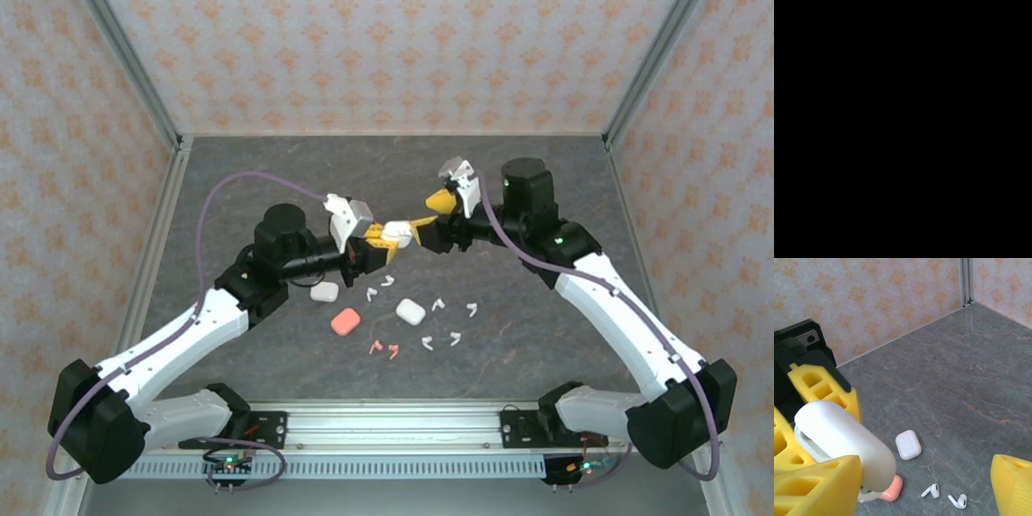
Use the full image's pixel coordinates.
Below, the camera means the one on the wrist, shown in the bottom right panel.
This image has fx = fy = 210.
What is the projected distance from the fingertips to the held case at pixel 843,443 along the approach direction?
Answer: 0.9 centimeters.
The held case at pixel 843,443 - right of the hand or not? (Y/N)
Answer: N.
